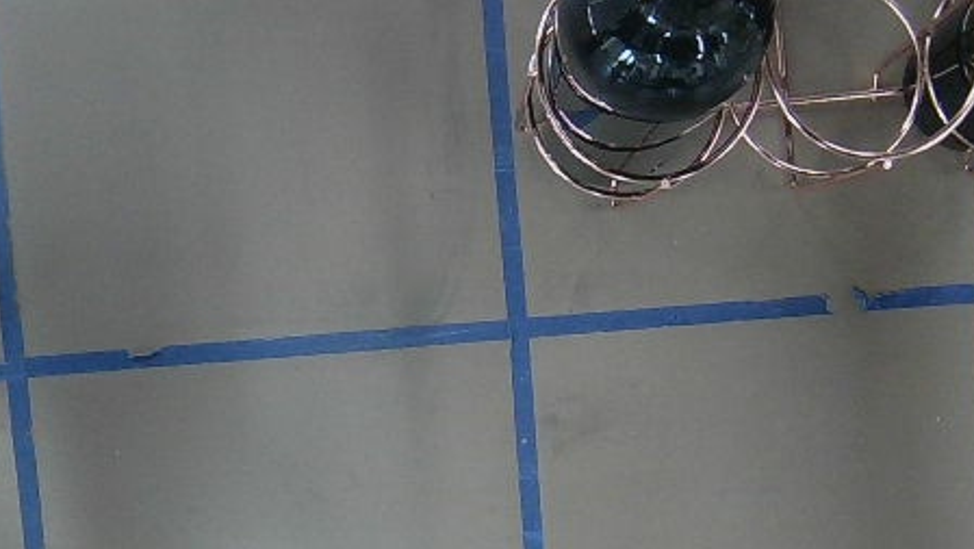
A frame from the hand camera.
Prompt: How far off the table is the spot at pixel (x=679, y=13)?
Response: Its height is 19.0 centimetres.

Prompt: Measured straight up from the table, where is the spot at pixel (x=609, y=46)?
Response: Its height is 16.9 centimetres.

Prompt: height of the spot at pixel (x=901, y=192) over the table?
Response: Its height is 0.0 centimetres.

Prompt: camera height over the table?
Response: The camera is at 49.7 centimetres.

